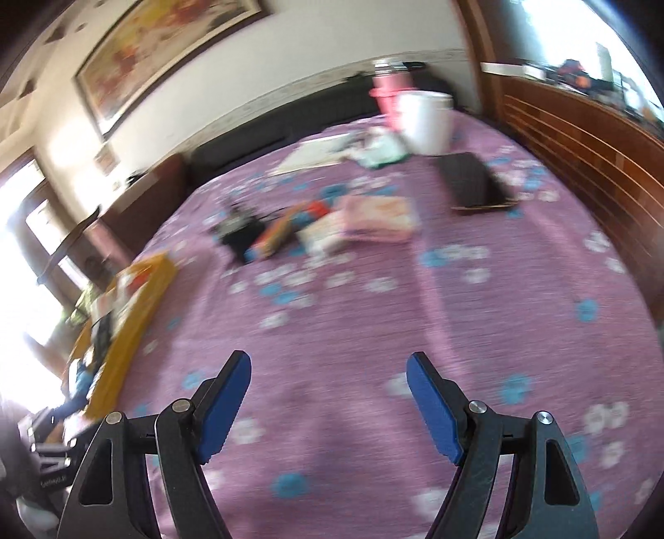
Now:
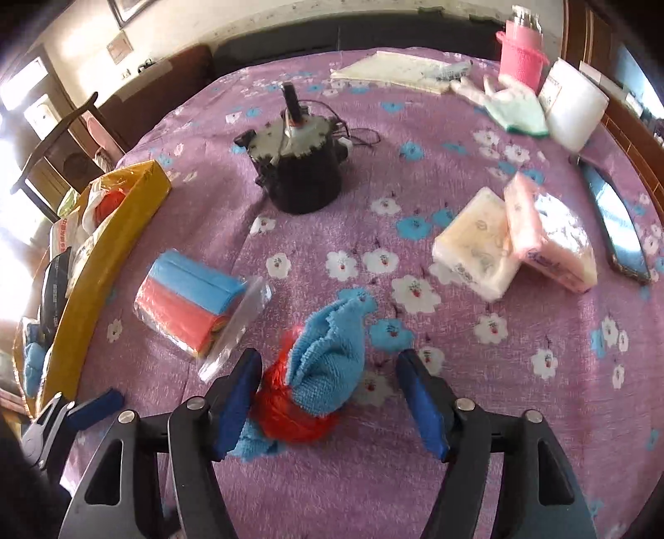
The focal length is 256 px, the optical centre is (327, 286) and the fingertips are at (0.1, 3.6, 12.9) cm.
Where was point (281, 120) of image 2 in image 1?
[232, 215]
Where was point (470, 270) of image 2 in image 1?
[322, 253]
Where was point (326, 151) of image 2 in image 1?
[251, 225]
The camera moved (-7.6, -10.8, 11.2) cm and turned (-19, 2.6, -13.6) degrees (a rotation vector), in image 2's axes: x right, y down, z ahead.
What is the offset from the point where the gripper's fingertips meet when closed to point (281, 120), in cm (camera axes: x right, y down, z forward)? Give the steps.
Match in image 1: (232, 215)
Lens distortion: too large to triangulate
Depth ~ 15.4 cm
Right of the camera ~ -3.3 cm
Down from the camera ~ -12.0 cm
From the fingertips = (right, down, depth) - fingertips = (-3.3, -12.0, 15.4) - (0.1, 3.6, 12.9) = (-3.4, -15.6, 2.5) cm
Between the fingers? no
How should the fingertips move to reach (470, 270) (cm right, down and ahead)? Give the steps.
Match in image 1: (322, 253)
Lens distortion: too large to triangulate
Depth ~ 12.0 cm
Right of the camera ~ 7.5 cm
Down from the camera ~ -0.9 cm
From the fingertips = (right, down, depth) - fingertips = (7.5, -0.9, 12.0) - (0.1, 3.6, 12.9) = (7.4, -4.5, -0.9) cm
Between the fingers? no
